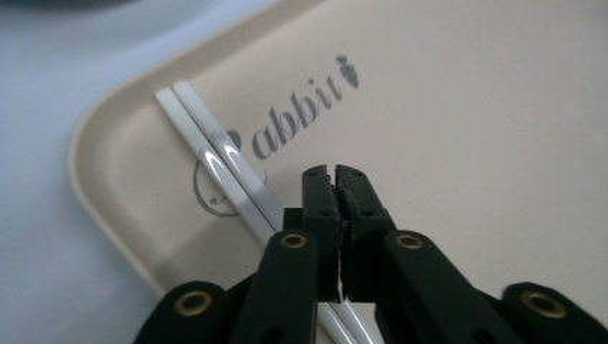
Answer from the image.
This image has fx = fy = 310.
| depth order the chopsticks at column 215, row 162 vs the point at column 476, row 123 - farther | the point at column 476, row 123 |
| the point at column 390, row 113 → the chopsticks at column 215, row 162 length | 89 mm |
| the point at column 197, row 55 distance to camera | 140 mm |
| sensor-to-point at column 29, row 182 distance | 116 mm |
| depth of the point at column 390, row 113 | 158 mm |
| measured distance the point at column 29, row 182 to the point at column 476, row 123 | 204 mm |
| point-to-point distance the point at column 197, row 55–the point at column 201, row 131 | 36 mm |
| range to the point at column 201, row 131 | 134 mm |
